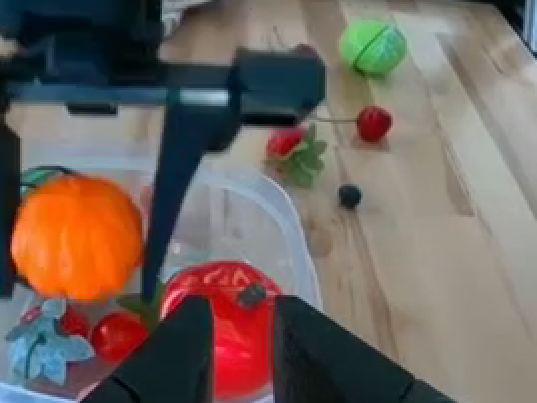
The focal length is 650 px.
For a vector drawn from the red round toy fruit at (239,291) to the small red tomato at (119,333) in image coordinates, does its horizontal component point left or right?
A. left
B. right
A.
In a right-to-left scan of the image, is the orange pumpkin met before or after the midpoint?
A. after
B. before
A.
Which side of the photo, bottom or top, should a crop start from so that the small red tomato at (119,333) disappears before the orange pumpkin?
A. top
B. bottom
B.
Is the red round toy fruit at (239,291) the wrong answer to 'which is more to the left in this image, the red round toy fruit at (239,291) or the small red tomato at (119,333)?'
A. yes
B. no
A.
